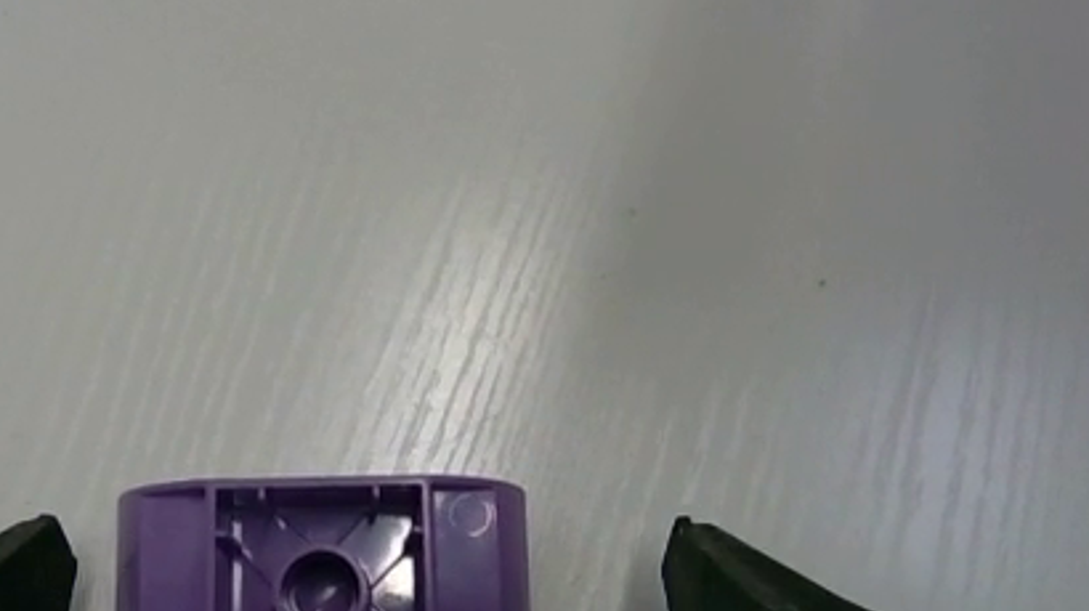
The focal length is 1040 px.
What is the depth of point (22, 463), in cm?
16.4
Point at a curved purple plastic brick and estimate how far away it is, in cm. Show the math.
Location: (304, 591)
Opposite edges: (118, 598), (527, 589)
Span in pixels = √((527 − 118)² + (598 − 589)²) = 409 px
Actual span ≈ 5.8 cm
Depth = focal length × actual span / span in pixels = 1040 × 5.8 / 409 = 14.7 cm
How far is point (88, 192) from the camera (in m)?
0.176
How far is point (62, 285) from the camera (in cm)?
17.1
